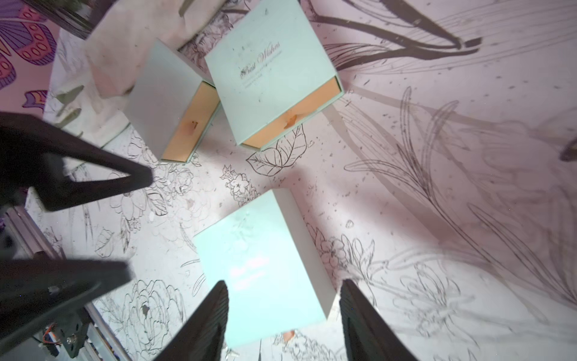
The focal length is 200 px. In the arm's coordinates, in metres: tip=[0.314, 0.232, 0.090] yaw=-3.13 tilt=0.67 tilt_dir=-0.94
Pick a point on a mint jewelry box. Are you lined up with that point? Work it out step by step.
Mint jewelry box: pixel (173, 99)
Spot straight below the gripper: (325, 247)
Error right in the image ≈ -0.143 m
Error up in the image ≈ 0.128 m
Image right, in the arm's axes = (cos(yaw), sin(yaw)) = (cos(-3.13), sin(-3.13)) = (-1.000, -0.012)
Image up, in the arm's axes = (-sin(yaw), cos(yaw)) = (0.012, -1.000)
Move = error right × image right + error up × image up = -0.143 × (-1.000, -0.012) + 0.128 × (0.012, -1.000) = (0.145, -0.126) m
Target = tip + move = (0.314, 0.232) + (0.145, -0.126) = (0.459, 0.106) m
Distance to move = √(0.145² + (-0.126)²) = 0.192 m
Lined up (within 0.02 m)? 0.192 ≥ 0.02, so no
